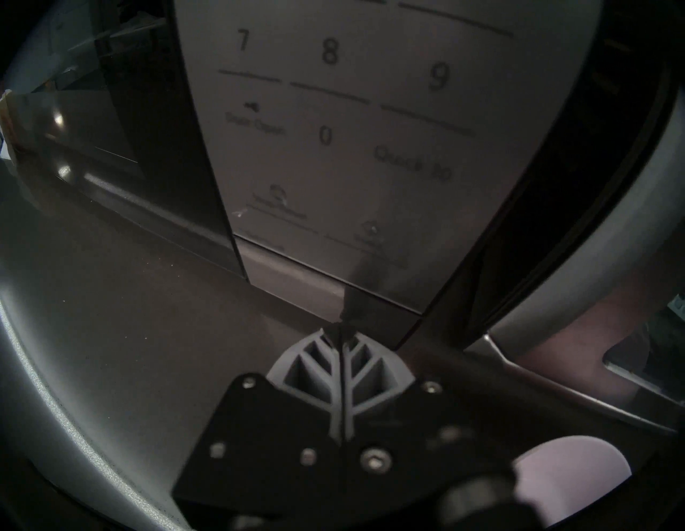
1. distance from camera to the grey control strip near (333, 148)? I need it in centimetres. Roughly is fine. Spell it out.
Six centimetres
2. Need the farther of the point at (427, 255) and the point at (144, 281) from the camera.
The point at (144, 281)
3. What's the depth to the point at (218, 293)? I need it in centimetres. Roughly is fine. Spell it out.
Sixteen centimetres
4. Say the depth of the point at (208, 236). I need it in centimetres. Roughly is fine. Spell it out.
Twelve centimetres
5. The point at (290, 501) — depth? I need it in centimetres. Roughly is fine. Spell it out.
Four centimetres
6. How far into the scene is the point at (289, 190), counting from the camera? I need it in centimetres. Roughly is fine. Spell it out.
Eight centimetres
7. The point at (249, 362) to the grey control strip near (333, 148), how far? I need it in centimetres. Roughly is fine. Spell it out.
Twelve centimetres
8. Please tell me the depth of the point at (249, 362) as seen from the camera. I need it in centimetres. Roughly is fine. Spell it out.
Thirteen centimetres
